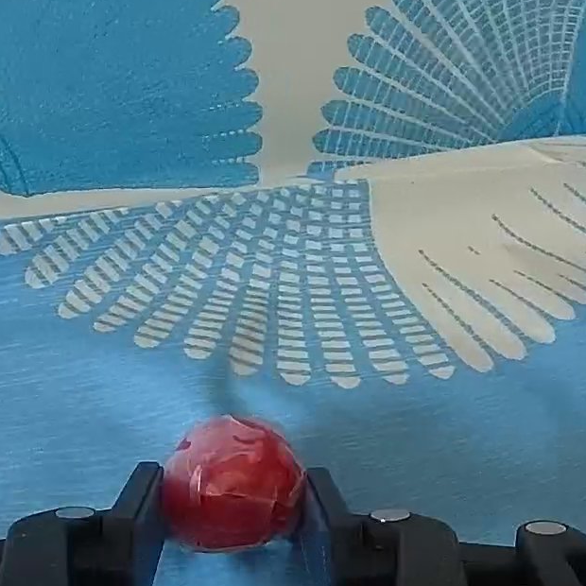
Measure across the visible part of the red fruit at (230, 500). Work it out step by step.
Physical size ≈ 2.6 cm
Edge pixels: (226, 550), (238, 417)
Size in pixels = √((238 - 226)² + (550 - 417)²) = 134 px
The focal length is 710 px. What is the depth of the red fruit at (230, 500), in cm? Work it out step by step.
Distance from the camera = focal length × physical size / size in pixels = 710 × 2.6 / 134 = 13.8 cm
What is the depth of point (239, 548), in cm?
13.1
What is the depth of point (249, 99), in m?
0.29
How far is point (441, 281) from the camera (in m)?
0.24
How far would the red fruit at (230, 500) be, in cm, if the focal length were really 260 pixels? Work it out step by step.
Distance from the camera = focal length × physical size / size in pixels = 260 × 2.6 / 134 = 5.0 cm
